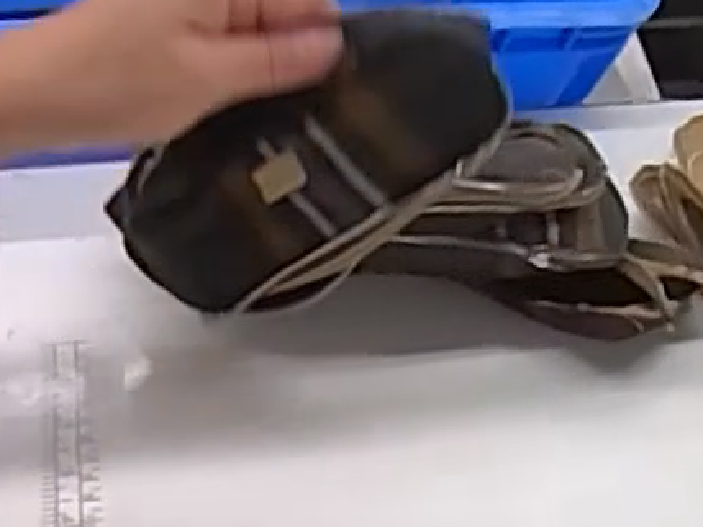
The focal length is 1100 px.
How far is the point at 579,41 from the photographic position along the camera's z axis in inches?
25.46

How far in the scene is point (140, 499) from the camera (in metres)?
0.44

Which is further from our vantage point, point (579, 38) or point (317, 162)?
point (579, 38)

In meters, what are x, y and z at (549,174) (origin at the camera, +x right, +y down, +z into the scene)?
(0.086, -0.039, 0.480)

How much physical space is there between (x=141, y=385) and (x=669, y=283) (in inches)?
9.74

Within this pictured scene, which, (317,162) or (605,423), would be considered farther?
(605,423)

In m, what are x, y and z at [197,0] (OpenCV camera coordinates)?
(-0.054, -0.092, 0.381)

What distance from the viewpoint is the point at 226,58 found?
0.39 m

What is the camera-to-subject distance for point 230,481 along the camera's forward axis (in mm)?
451

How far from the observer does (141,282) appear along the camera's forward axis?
1.748 ft

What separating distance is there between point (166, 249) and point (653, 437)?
0.23 meters

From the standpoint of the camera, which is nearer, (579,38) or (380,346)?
(380,346)

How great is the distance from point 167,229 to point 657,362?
0.782 feet

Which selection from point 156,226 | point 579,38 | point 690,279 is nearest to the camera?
point 156,226

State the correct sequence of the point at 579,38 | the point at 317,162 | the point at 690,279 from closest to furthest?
the point at 317,162
the point at 690,279
the point at 579,38

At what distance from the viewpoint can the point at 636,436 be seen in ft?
1.60

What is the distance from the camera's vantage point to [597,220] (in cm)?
52.4

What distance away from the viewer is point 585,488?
1.522ft

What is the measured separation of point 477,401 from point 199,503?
0.13 metres

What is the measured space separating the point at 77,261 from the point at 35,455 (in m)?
0.12

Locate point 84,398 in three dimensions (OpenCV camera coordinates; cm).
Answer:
(-11.5, 5.8, 47.4)

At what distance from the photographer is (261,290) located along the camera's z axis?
1.538 feet

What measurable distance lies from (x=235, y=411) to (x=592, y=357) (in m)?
0.17
